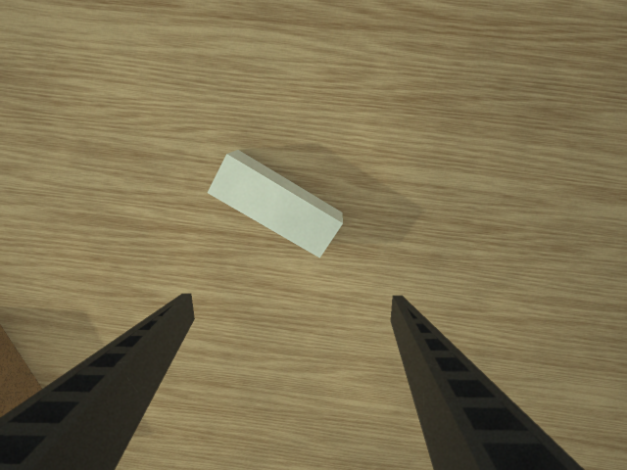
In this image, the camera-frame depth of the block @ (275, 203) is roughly 187 millimeters.
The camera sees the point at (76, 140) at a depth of 205 millimeters.
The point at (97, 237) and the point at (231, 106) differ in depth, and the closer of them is the point at (231, 106).
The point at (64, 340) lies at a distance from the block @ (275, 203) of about 202 millimeters.
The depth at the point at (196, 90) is 191 millimeters.
